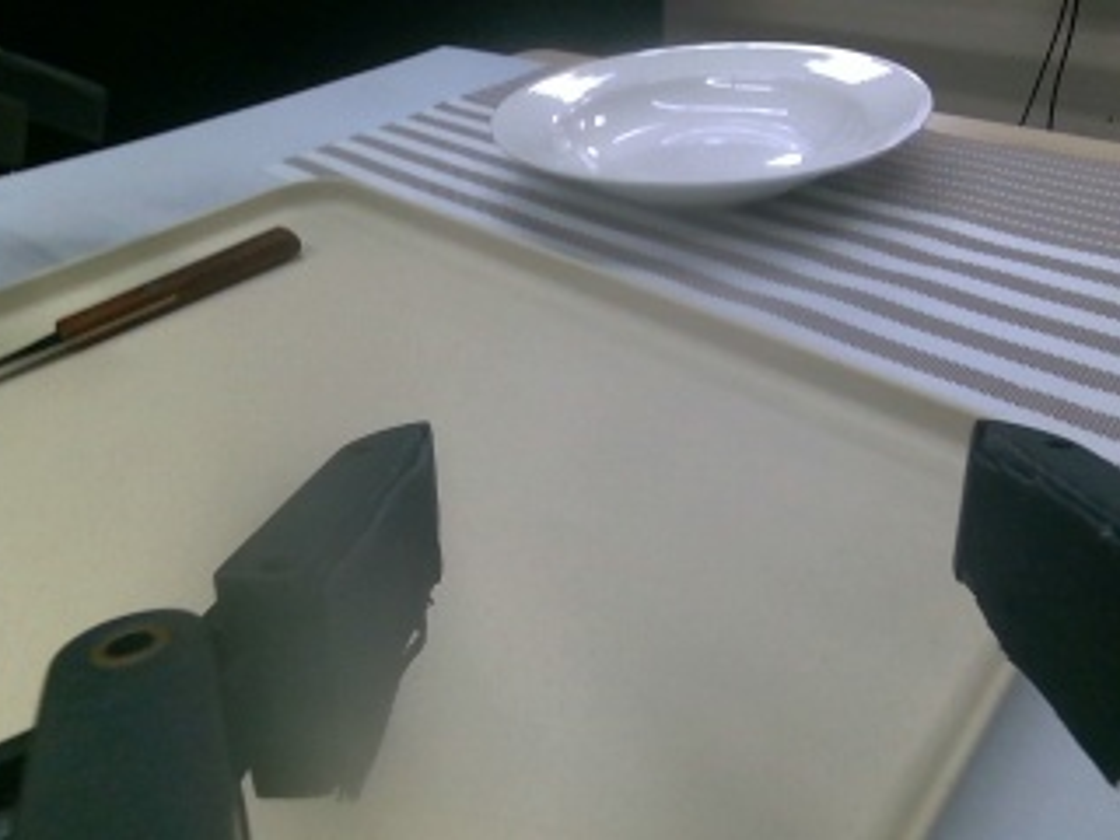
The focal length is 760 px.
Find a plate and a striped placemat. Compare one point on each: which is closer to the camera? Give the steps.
Plate: pixel (708, 124), depth: about 42.4 cm
Striped placemat: pixel (1002, 271), depth: about 29.5 cm
Depths: 29.5 < 42.4
Closer: striped placemat
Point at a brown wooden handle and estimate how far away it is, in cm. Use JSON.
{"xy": [274, 246], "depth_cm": 33.4}
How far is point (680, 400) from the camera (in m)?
0.24
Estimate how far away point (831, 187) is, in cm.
36.9
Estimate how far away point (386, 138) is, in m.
0.47
